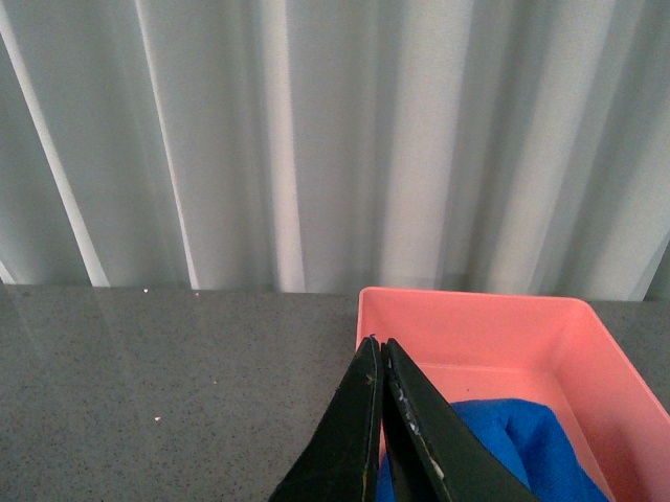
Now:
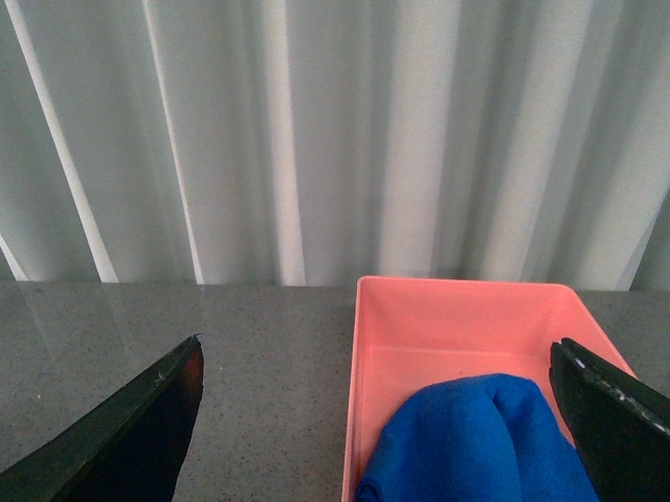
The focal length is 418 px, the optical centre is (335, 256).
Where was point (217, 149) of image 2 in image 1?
[212, 148]
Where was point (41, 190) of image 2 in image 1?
[28, 190]
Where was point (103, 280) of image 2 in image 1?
[93, 284]
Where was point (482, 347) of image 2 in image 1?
[490, 362]
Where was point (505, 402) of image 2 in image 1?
[518, 430]
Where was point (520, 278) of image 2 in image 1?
[530, 287]
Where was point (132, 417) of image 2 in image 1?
on the gripper
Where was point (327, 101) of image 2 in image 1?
[329, 100]
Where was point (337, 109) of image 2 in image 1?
[340, 108]
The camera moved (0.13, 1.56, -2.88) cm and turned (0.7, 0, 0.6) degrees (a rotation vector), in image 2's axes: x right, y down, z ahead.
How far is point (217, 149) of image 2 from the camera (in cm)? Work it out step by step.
Same point in image 1: (212, 148)
Lens distortion: small
Without the rotation = (212, 148) rotated by (-0.7, 0, -0.6) degrees = (211, 155)
Shift in x = 211 - 217 = -6 px, too small to triangulate
Depth by eye: about 57.4 cm
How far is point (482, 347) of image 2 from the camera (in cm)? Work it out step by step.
Same point in image 1: (490, 362)
Lens distortion: small
Without the rotation = (490, 362) rotated by (-0.7, 0, -0.6) degrees = (492, 366)
Shift in y = 366 - 347 = 19 px
Pixels from centre = 366 - 256 = 110 px
Depth = (focal length * move down - pixels from centre * move ahead) / shift = (418 * 1.56 - 110 * (-2.88)) / 19 = (652.08 - (-316.8)) / 19 = 968.88 / 19 = 51.0 cm
